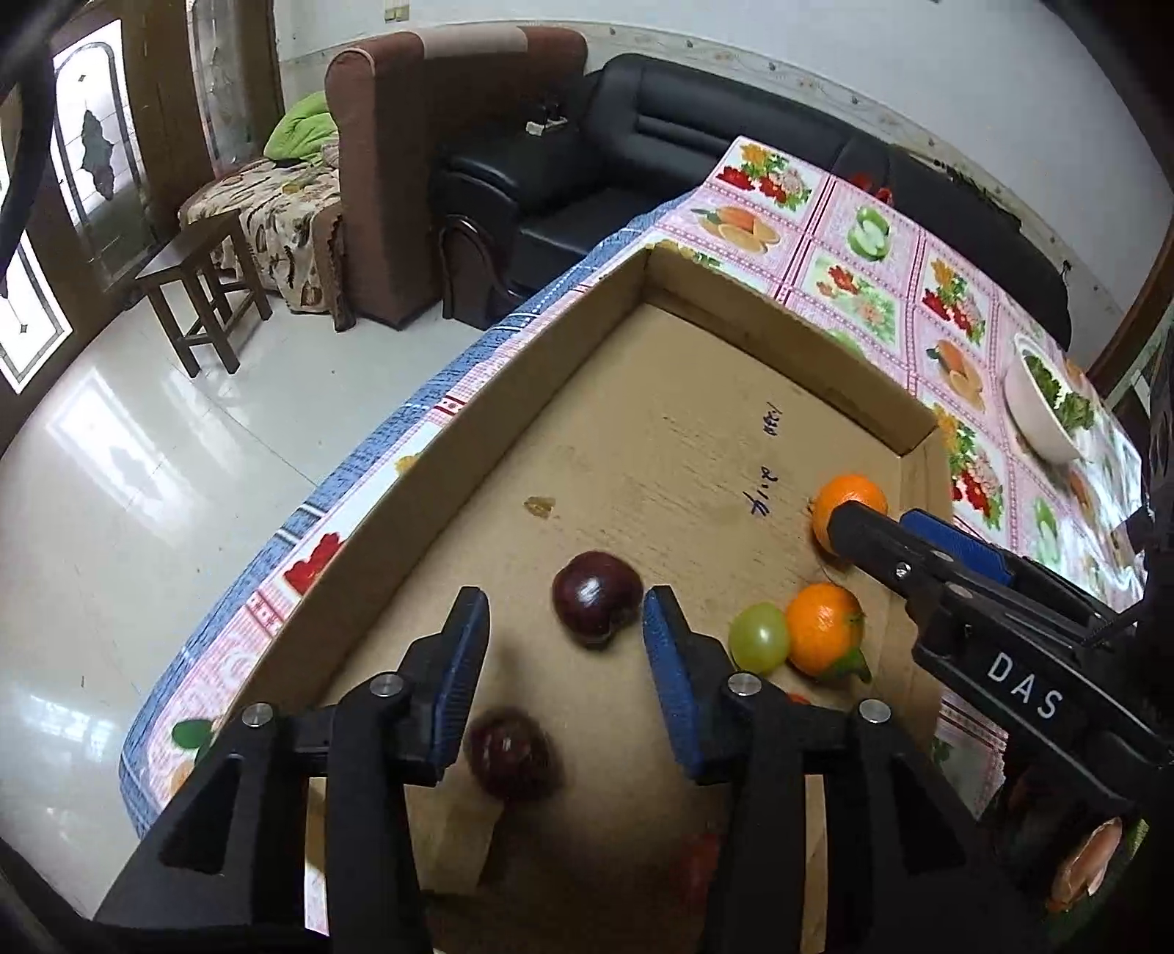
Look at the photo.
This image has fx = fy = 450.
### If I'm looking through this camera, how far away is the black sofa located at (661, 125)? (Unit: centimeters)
Somewhere near 107.8 cm.

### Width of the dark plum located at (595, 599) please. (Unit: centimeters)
Close to 2.9 cm.

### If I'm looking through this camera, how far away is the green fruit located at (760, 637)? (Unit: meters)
0.136 m, roughly.

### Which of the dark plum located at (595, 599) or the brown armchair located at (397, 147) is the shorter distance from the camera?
the dark plum

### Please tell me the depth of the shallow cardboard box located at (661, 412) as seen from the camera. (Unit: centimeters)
That's 21.0 cm.

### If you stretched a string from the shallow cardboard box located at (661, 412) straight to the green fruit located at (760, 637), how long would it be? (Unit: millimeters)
~114 mm

